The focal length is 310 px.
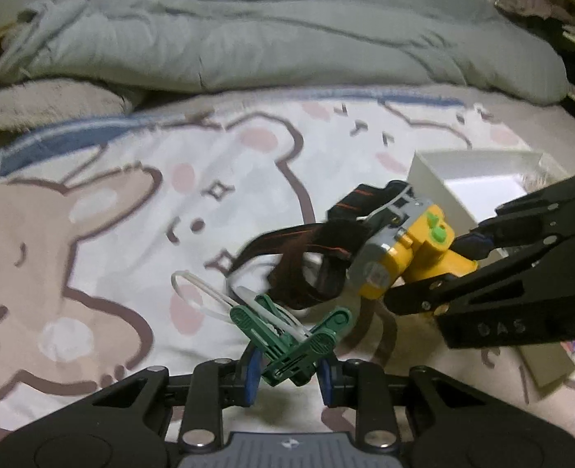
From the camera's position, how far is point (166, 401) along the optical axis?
0.081 m

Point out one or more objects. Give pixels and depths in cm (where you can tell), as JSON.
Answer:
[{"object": "open white box", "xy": [475, 174], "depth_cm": 34.9}, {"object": "grey-green quilt", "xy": [290, 33], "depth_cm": 56.4}, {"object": "headlamp", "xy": [410, 250]}, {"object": "cartoon-print sheet", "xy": [104, 231], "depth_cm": 26.9}]

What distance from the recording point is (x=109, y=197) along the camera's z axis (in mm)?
299

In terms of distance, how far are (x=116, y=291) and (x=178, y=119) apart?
0.935 ft

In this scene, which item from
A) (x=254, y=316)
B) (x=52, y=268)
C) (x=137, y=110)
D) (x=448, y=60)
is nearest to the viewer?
(x=254, y=316)

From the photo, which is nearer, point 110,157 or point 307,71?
point 110,157

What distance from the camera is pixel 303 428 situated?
0.531ft

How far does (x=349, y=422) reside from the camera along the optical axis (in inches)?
6.41

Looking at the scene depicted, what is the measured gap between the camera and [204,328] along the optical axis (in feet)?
0.686

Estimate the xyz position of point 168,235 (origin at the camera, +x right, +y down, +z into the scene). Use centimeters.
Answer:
(-10.8, 0.0, 26.6)

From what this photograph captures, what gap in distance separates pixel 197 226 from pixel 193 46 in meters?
0.410

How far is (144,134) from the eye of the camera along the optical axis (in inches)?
15.19

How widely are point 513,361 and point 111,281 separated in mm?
346

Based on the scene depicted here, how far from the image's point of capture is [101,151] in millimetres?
351

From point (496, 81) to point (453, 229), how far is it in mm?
778

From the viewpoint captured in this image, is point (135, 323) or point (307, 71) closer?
point (135, 323)

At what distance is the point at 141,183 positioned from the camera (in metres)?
0.314

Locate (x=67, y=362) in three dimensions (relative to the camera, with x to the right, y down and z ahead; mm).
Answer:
(-169, 91, 175)
